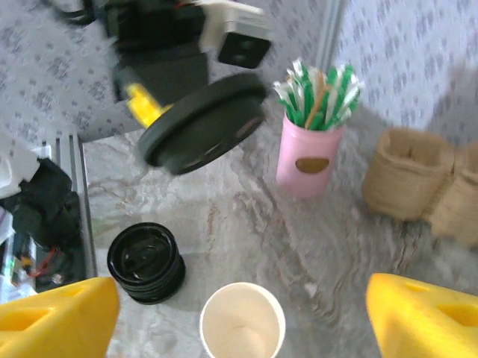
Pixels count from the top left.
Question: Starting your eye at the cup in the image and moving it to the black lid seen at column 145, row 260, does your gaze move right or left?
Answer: left

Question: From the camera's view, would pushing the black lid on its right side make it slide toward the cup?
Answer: no

